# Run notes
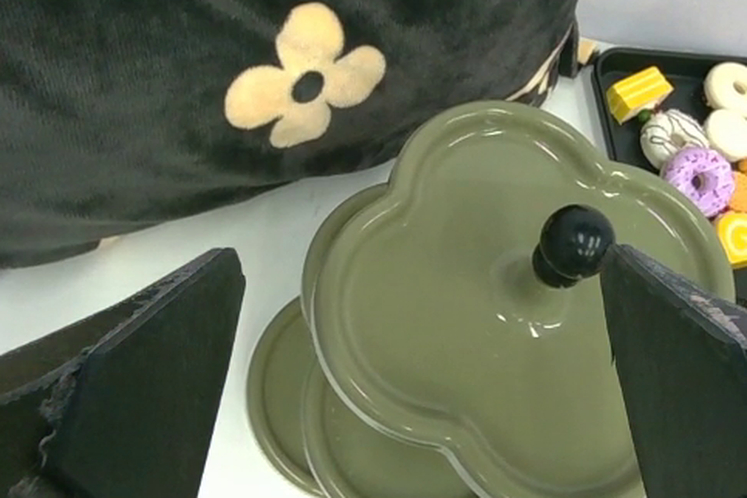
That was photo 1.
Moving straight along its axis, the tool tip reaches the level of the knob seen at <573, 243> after 0.062 m.
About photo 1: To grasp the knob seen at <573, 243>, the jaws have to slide right.
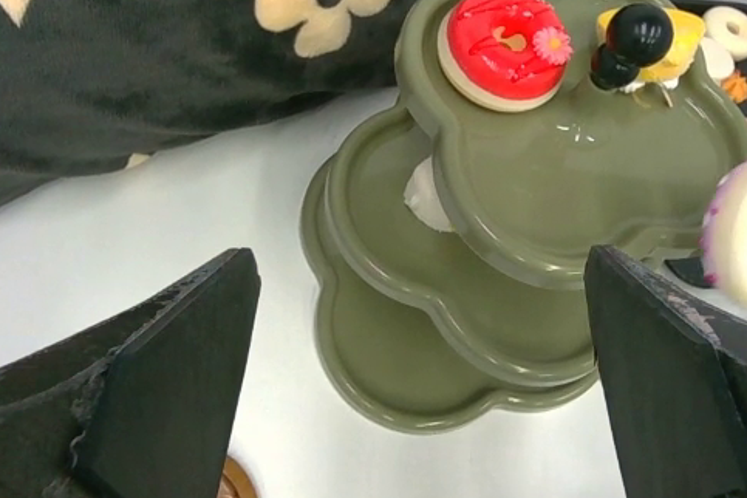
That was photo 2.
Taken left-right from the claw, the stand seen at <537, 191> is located 0.055 m right.
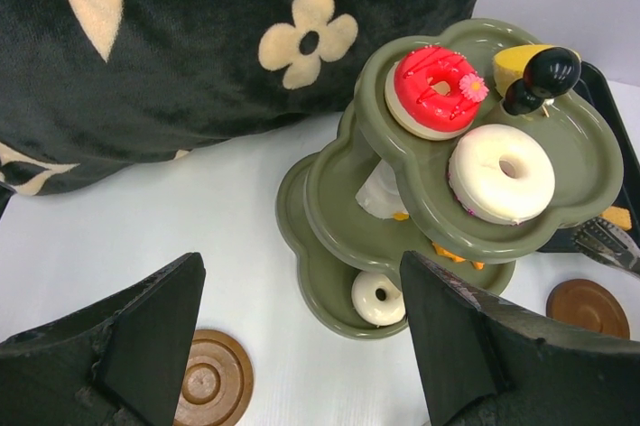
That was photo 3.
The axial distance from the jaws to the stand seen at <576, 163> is 0.131 m.
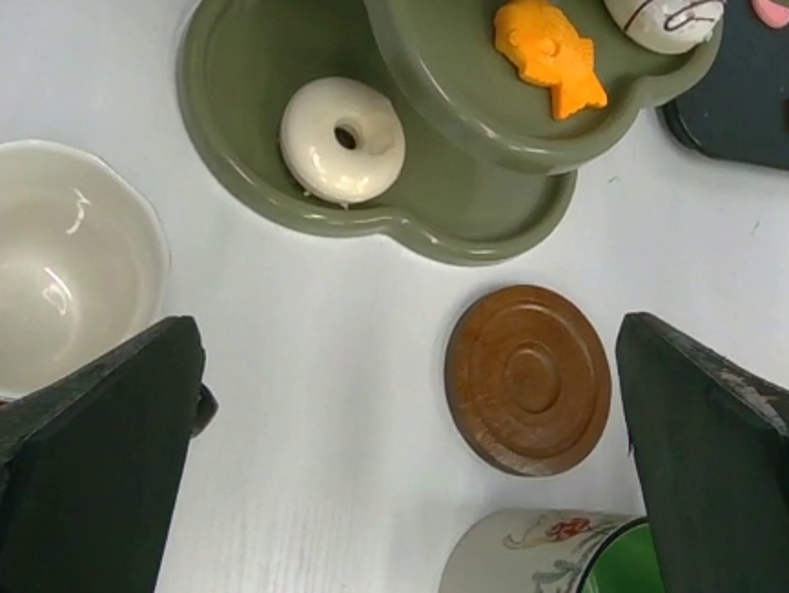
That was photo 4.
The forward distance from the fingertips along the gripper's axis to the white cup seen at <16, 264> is 0.125 m.
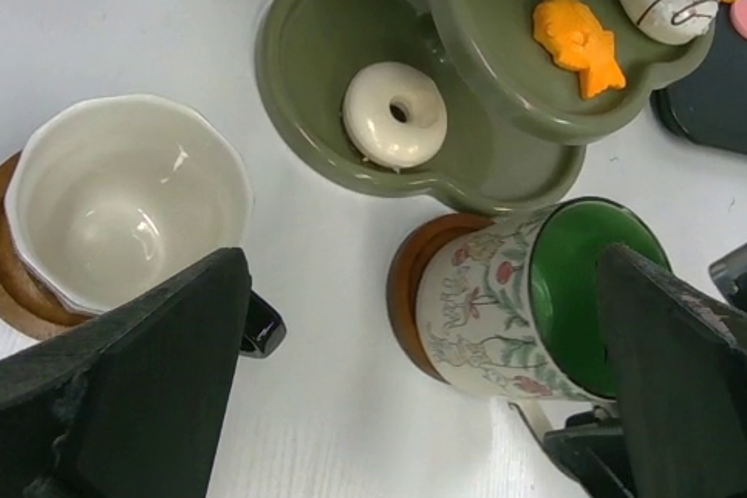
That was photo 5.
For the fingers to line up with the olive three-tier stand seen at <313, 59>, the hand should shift 0.070 m left.
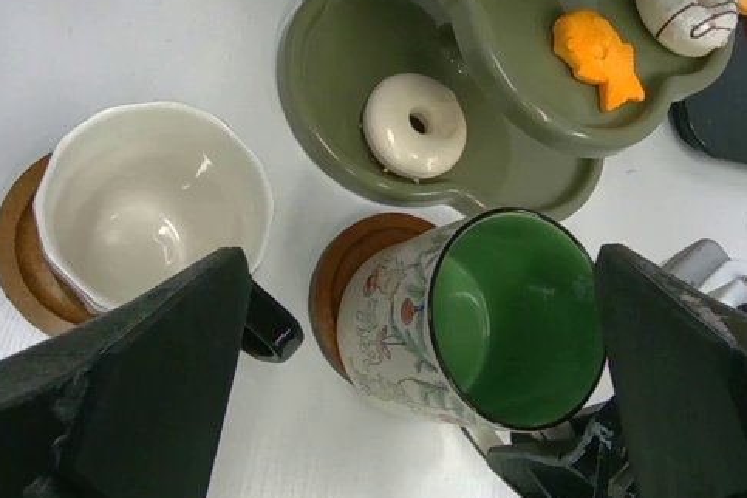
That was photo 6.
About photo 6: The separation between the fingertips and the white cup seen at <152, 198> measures 0.234 m.
